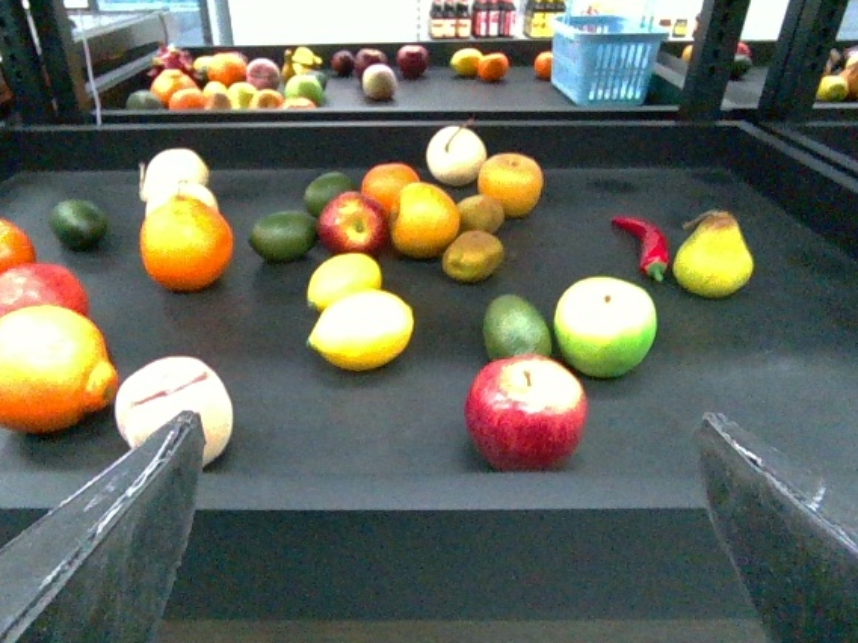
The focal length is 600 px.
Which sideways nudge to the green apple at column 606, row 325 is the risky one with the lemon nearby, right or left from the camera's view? Left.
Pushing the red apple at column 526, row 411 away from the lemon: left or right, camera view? Right.
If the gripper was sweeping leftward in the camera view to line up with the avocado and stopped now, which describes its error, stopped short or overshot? Overshot.
